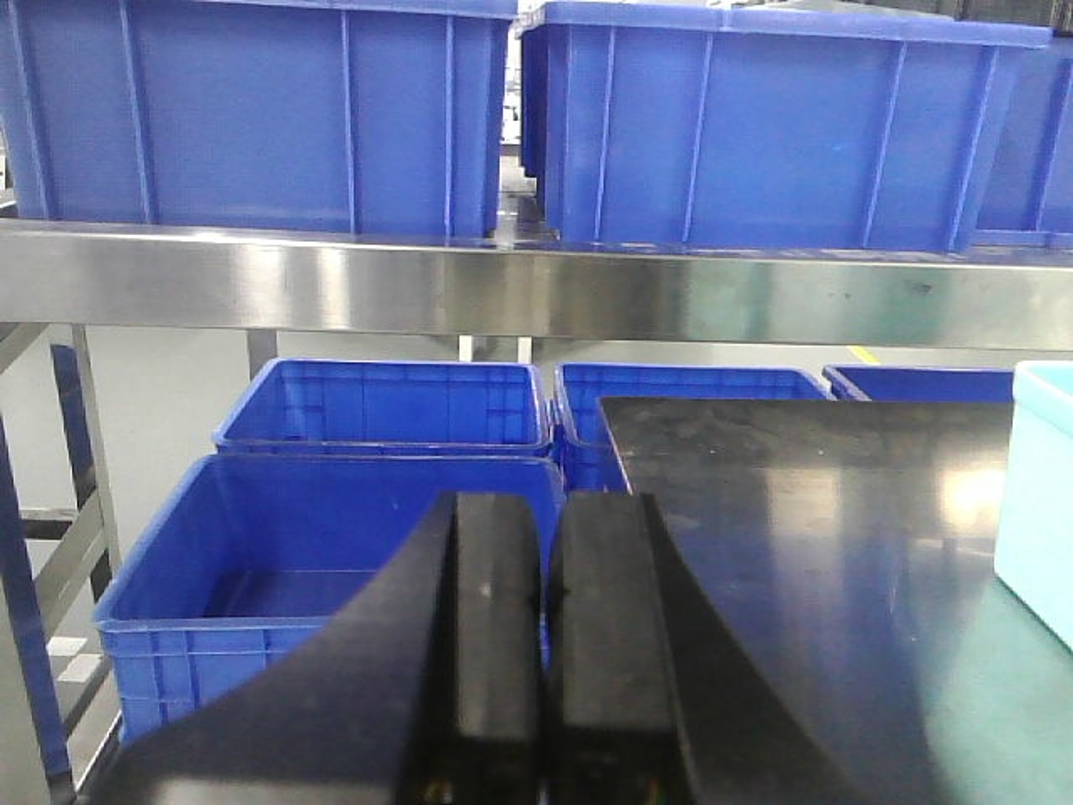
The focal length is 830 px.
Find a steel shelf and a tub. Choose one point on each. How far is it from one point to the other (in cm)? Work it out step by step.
Steel shelf: at (419, 284), depth: about 53.7 cm
Tub: at (1041, 488), depth: about 34.4 cm
Difference across the image: about 29.7 cm
Depth difference = 53.7 - 34.4 = 19.3 cm
Distance = sqrt(difference across the image^2 + depth difference^2) = sqrt(29.7^2 + 19.3^2) = 35.4 cm
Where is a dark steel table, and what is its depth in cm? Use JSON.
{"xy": [807, 539], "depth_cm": 41.4}
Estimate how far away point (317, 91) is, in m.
0.54
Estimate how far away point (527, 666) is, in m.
0.09
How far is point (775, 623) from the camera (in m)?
0.35
